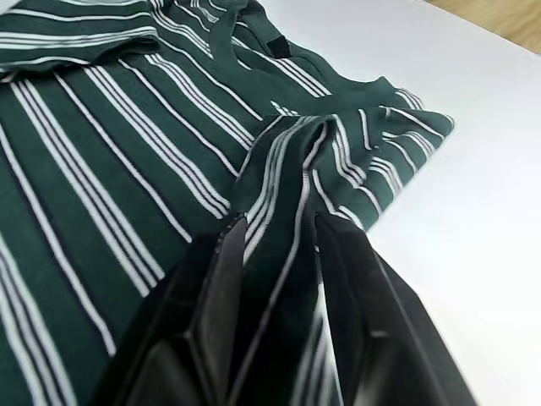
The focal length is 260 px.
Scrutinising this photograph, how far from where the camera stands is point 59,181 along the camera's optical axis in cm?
13.1

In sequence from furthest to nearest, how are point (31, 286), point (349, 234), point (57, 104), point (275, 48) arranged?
1. point (275, 48)
2. point (57, 104)
3. point (31, 286)
4. point (349, 234)

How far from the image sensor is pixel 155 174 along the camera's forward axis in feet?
0.463

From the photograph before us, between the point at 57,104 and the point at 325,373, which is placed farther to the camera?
the point at 57,104

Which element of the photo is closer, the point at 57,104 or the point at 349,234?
the point at 349,234

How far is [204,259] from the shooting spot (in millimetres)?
66

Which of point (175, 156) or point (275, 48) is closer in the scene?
point (175, 156)

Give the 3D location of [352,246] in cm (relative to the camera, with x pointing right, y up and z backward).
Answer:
(2.2, -0.8, -6.9)

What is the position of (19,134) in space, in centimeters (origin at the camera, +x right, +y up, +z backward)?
(-13.6, 4.4, -13.6)

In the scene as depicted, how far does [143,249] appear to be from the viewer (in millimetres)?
121

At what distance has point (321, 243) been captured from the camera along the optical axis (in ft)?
0.269

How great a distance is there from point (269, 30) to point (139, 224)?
7.67 inches

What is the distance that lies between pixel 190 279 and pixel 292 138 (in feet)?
0.323

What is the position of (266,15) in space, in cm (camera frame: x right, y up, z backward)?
(-0.4, 17.7, -22.9)

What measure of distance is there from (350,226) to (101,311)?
106 millimetres

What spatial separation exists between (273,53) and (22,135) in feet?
0.567

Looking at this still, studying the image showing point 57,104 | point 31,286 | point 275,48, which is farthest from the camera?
point 275,48

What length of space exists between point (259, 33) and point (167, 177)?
15.7 cm

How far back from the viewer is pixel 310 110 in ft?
0.587

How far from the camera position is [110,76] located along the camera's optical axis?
170 millimetres

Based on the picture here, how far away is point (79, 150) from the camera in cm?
13.9

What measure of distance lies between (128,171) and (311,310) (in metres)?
0.120

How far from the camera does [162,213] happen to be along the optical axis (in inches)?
5.13
